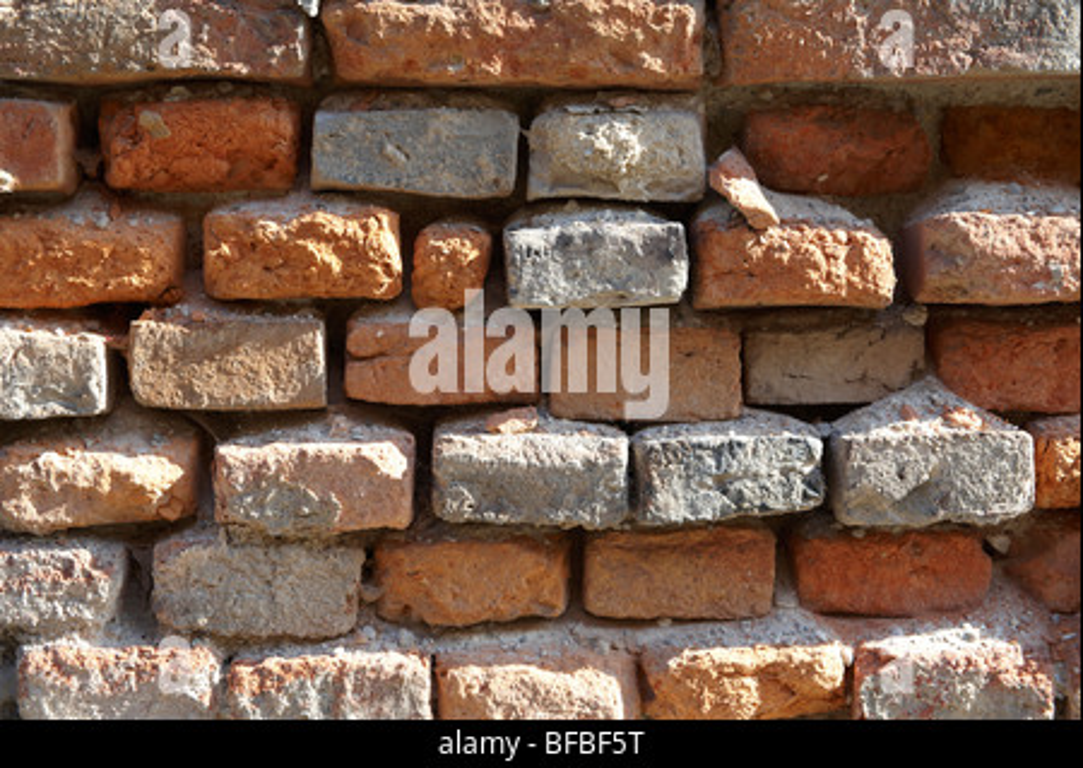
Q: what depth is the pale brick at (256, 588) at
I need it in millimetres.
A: 859 mm
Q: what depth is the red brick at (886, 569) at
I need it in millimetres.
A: 885 mm
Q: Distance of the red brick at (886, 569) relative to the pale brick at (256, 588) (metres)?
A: 0.370 m
